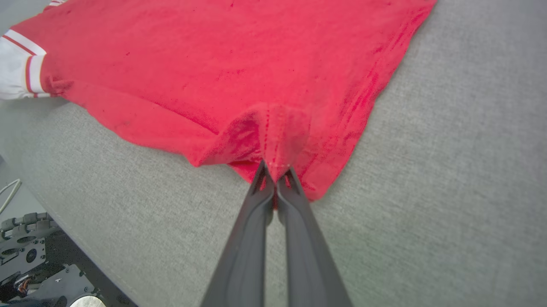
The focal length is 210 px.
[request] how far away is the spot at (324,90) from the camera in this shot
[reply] Roughly 15.7 cm
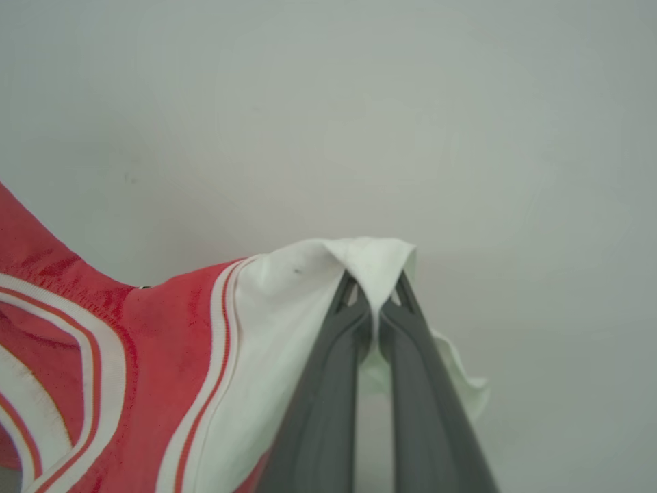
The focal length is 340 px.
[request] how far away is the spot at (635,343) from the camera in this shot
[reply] Roughly 24.6 cm
